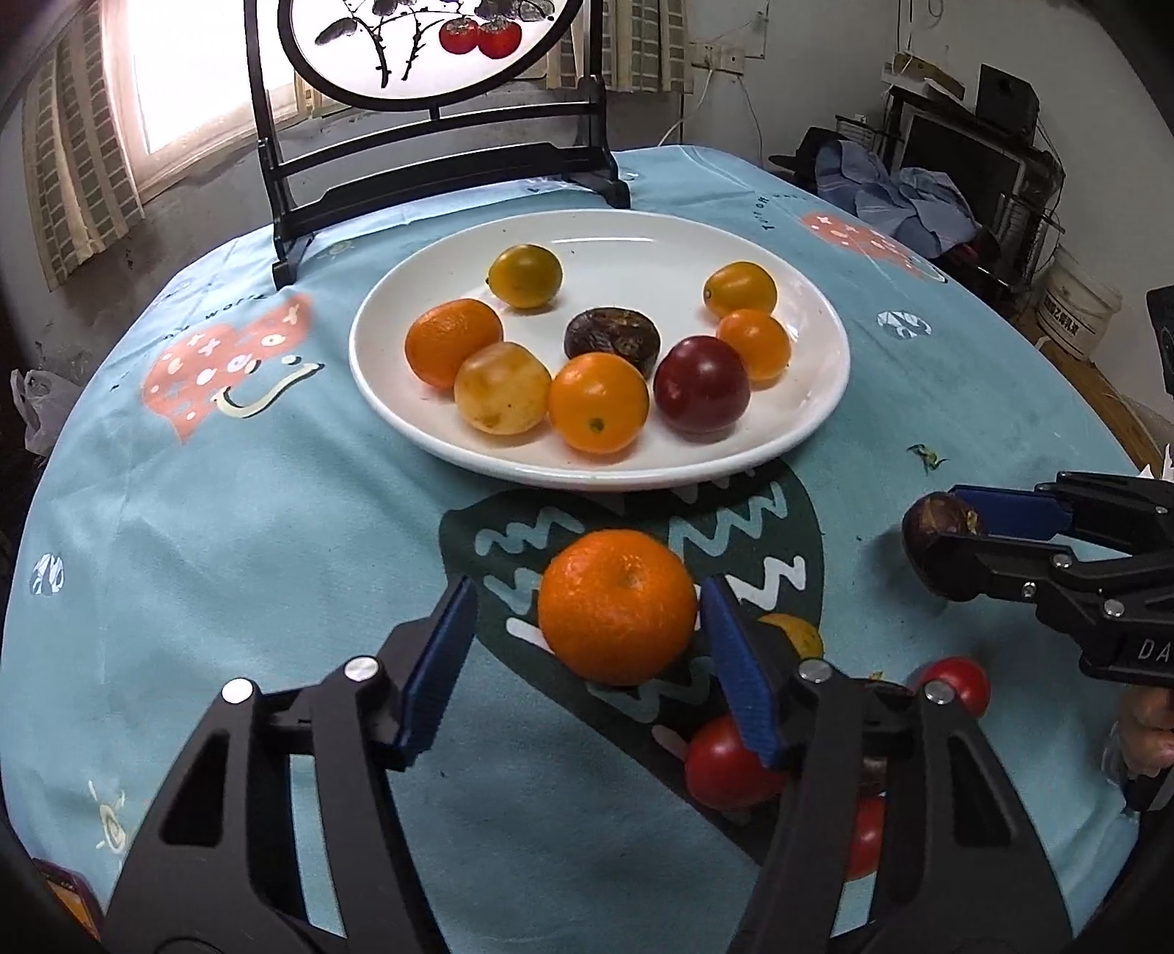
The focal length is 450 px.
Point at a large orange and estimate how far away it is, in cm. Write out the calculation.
Location: (596, 409)
Endpoints: (562, 367), (634, 439)
Span in the image = sqrt((634 - 562)**2 + (439 - 367)**2) = 102 px
True span ~ 3.6 cm
Depth = focal length * true span / span in the image = 450 * 3.6 / 102 = 15.9 cm
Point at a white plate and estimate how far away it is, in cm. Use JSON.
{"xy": [650, 263], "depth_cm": 29.0}
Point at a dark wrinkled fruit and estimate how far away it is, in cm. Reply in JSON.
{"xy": [621, 332], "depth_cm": 19.1}
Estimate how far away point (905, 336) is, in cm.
23.7
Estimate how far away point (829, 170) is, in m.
0.85
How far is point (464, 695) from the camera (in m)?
0.12
